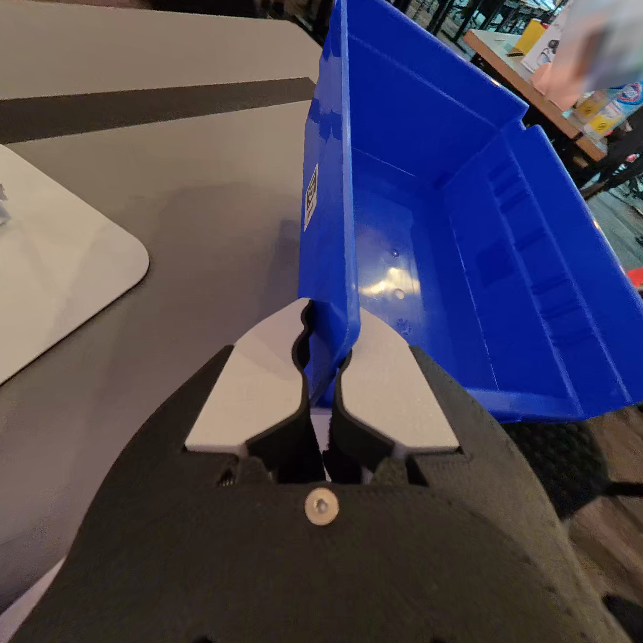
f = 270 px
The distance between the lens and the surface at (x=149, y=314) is 19.7 cm.
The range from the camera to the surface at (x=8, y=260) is 17.5 cm.
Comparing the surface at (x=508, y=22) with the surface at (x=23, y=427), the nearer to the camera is the surface at (x=23, y=427).
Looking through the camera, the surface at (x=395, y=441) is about 6.4 cm away.
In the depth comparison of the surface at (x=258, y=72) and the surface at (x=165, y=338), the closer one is the surface at (x=165, y=338).
